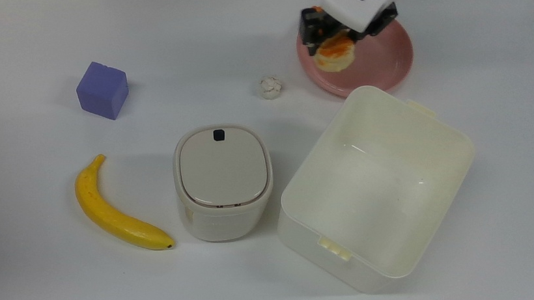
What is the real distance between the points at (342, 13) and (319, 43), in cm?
16.4
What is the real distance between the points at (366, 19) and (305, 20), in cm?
13.5
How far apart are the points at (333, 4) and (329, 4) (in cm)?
0.5
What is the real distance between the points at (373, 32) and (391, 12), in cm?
4.7
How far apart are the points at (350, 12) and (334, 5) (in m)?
0.022
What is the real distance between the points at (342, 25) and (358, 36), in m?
0.067
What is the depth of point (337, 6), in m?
0.706
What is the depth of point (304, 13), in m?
0.820
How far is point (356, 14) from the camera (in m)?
0.703
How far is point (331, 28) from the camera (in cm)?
83.7
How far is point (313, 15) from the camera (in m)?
0.816
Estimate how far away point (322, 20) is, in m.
0.854
